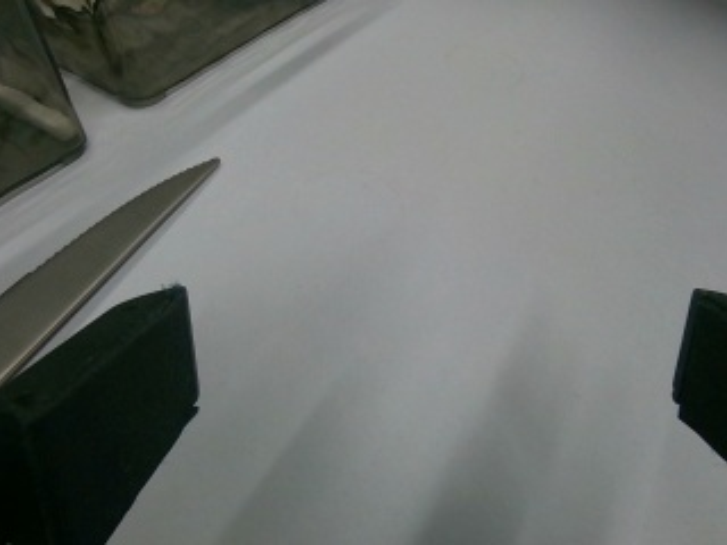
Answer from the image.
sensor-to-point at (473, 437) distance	133 millimetres
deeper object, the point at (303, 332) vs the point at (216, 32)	the point at (216, 32)
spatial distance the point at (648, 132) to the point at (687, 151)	19 millimetres
